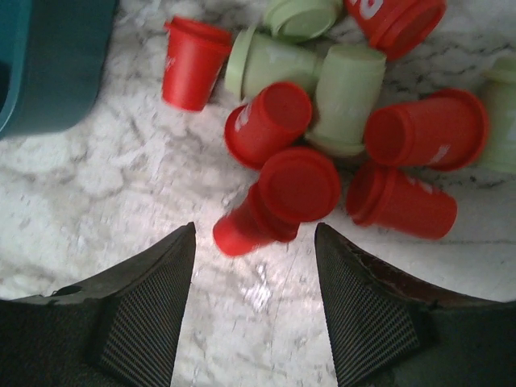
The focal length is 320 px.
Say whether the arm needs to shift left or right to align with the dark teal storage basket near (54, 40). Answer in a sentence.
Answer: Relative to the end effector, the dark teal storage basket near (54, 40) falls on the left.
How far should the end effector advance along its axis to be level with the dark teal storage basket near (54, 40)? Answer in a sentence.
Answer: The gripper's remaining advance to be level with the dark teal storage basket near (54, 40) is 2.7 inches.
